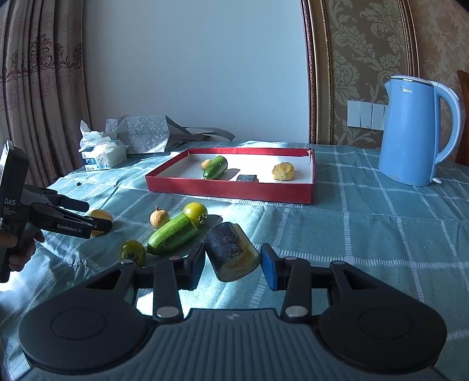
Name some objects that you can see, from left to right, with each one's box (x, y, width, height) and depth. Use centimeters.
1. white tissue pack: [79, 120, 48, 51]; 57.5 cm
2. gray patterned bag: [105, 115, 130, 39]; 66.2 cm
3. green tomato: [119, 240, 27, 27]; 22.6 cm
4. red and white box: [145, 148, 170, 56]; 35.9 cm
5. green cucumber: [147, 212, 51, 43]; 26.1 cm
6. green tomato: [183, 202, 25, 26]; 29.3 cm
7. green cucumber: [203, 156, 25, 23]; 43.6 cm
8. small dark box: [236, 175, 22, 7]; 35.4 cm

